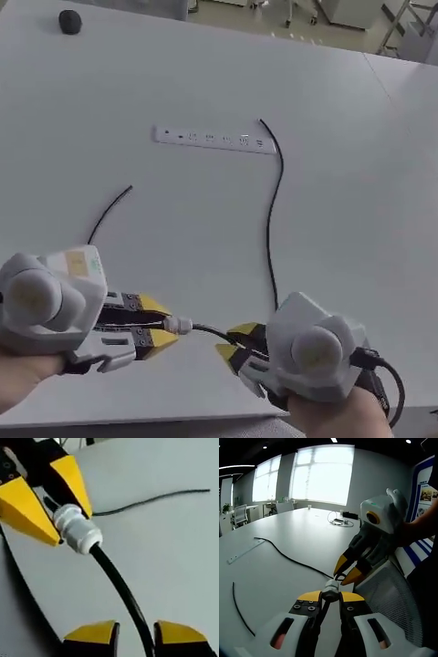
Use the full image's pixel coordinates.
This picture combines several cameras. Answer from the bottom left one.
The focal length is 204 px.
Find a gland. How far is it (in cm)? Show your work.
Pixel: (77, 526)
Endpoints: (64, 541), (87, 518)
Size in the image = √((87 - 64)² + (541 - 518)²) = 33 px
Physical size ≈ 1.8 cm
Depth = focal length × physical size / size in the image = 204 × 1.8 / 33 = 11.1 cm
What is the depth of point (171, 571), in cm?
29.9
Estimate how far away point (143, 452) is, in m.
0.591
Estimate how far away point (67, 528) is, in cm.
11.0
